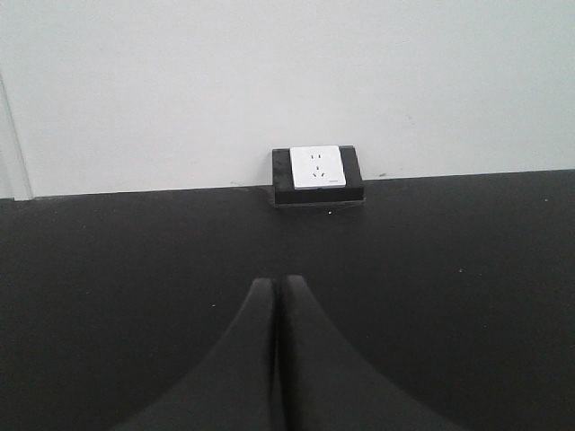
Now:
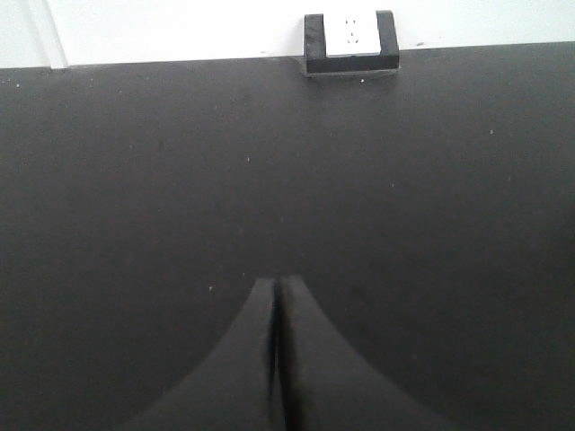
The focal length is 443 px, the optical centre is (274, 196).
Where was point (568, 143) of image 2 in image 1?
[537, 280]
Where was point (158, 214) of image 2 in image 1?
[111, 378]
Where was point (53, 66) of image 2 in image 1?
[17, 198]
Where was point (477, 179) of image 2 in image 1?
[453, 324]
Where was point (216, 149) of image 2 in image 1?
[181, 292]
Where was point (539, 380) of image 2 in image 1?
out of view
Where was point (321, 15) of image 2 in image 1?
[287, 150]
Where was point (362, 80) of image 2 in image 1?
[329, 212]
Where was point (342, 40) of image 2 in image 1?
[309, 174]
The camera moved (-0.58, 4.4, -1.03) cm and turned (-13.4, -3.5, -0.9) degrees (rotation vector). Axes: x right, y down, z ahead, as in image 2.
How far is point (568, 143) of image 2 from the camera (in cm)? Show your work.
In image 1: (537, 280)
Lens distortion: small
With the camera's turn undone = (537, 280) rotated by (13.4, 3.5, 0.9) degrees = (569, 181)
Parallax in y = 181 - 143 = 38 px
Pixels from centre = 181 - 196 = -15 px
Depth = (focal length * move down - pixels from centre * move ahead) / parallax = (443 * 4.4 - (-15) * (-1.03)) / 38 = (1949.2 - 15.45) / 38 = 1933.75 / 38 = 50.9 cm
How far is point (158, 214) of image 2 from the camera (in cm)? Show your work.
In image 1: (111, 378)
Lens distortion: small
With the camera's turn undone = (111, 378) rotated by (13.4, 3.5, 0.9) degrees = (148, 261)
Parallax in y = 261 - 214 = 47 px
Pixels from centre = 261 - 196 = 65 px
Depth = (focal length * move down - pixels from centre * move ahead) / parallax = (443 * 4.4 - 65 * (-1.03)) / 47 = (1949.2 - (-66.95)) / 47 = 2016.15 / 47 = 42.9 cm
